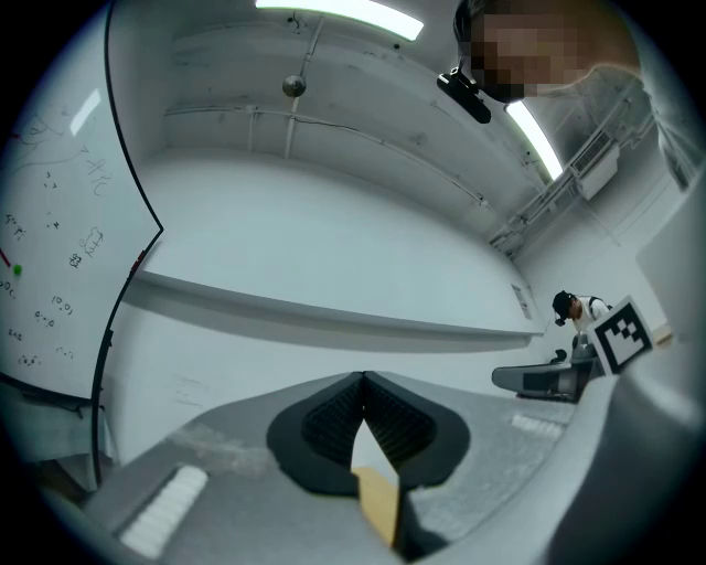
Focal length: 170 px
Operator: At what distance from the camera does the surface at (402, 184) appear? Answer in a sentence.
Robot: The surface at (402, 184) is at a depth of 1655 mm.
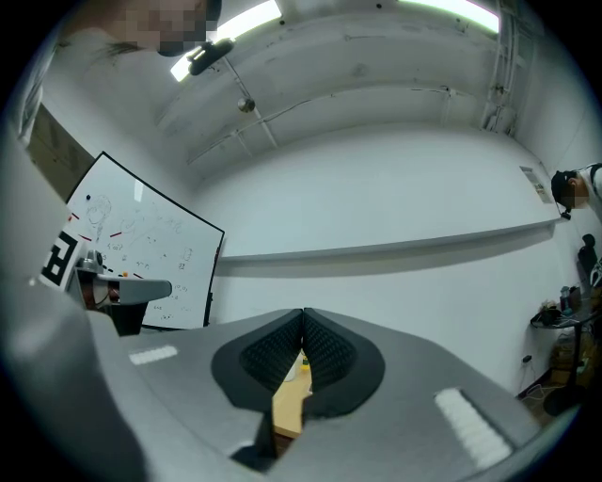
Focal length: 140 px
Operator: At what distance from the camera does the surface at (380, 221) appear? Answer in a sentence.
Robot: The surface at (380, 221) is at a depth of 832 mm.
